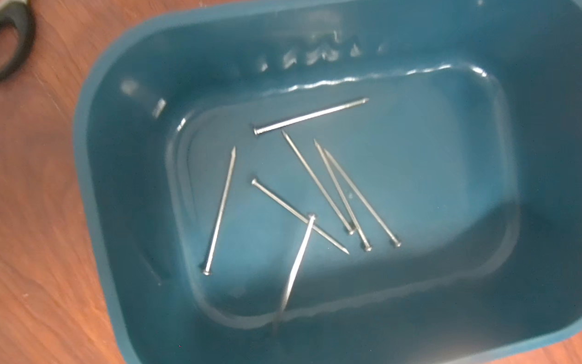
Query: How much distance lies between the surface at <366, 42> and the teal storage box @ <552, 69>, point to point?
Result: 10.2 cm
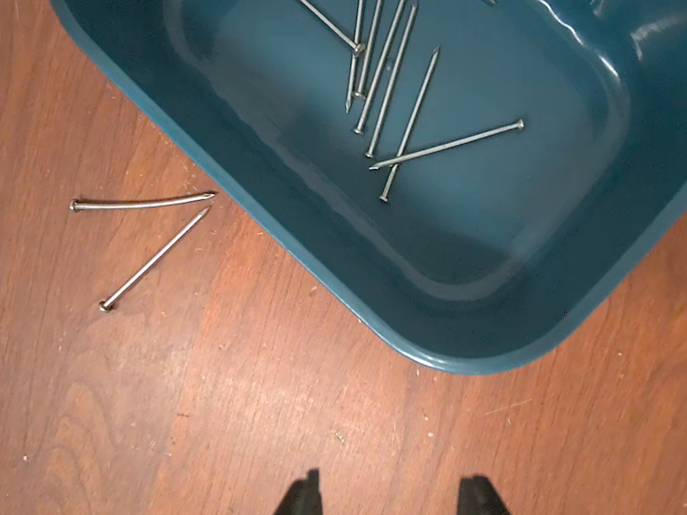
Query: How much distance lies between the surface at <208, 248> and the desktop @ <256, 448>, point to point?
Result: 9.7 cm
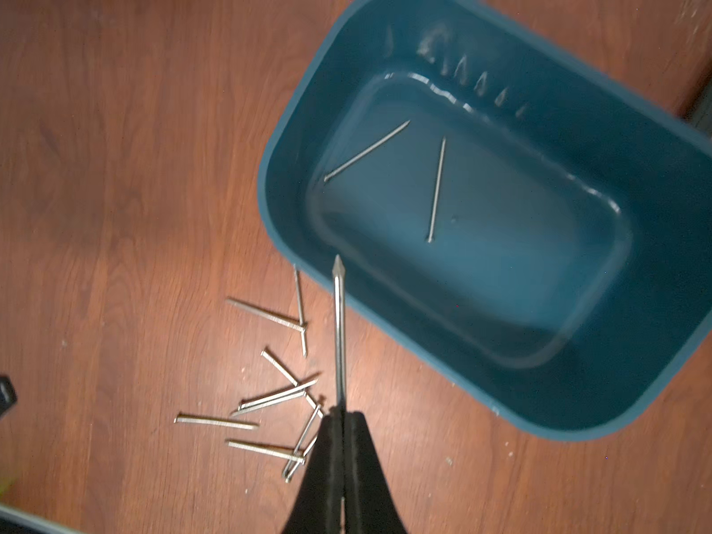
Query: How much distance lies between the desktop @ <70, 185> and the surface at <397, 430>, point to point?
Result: 33.6 cm
